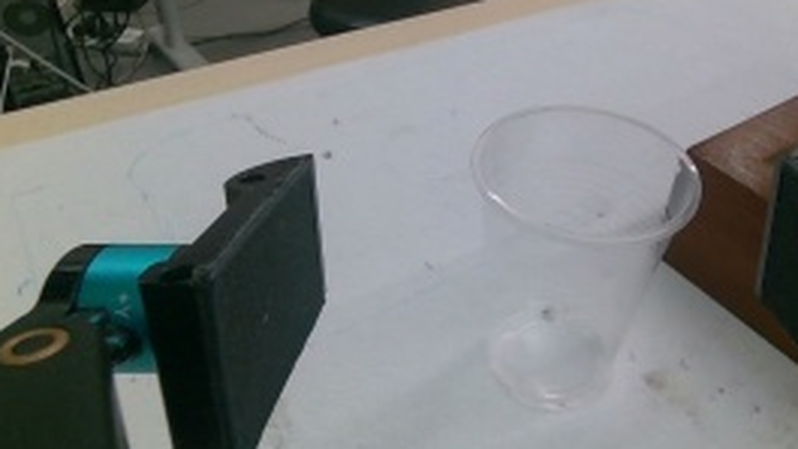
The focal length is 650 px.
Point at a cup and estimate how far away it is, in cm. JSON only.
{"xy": [585, 251], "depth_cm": 18.1}
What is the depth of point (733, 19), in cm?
54.6
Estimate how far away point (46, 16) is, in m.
1.405
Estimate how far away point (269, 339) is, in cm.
8.4
